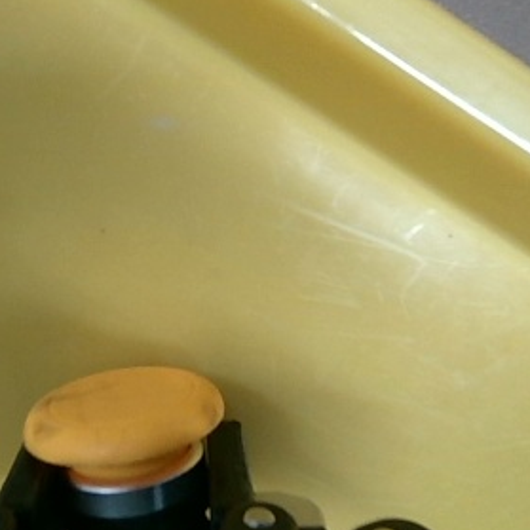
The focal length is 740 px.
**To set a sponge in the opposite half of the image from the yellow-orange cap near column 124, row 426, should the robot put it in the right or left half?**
Right

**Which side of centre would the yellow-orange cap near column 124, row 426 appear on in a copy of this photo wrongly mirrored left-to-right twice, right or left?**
Left

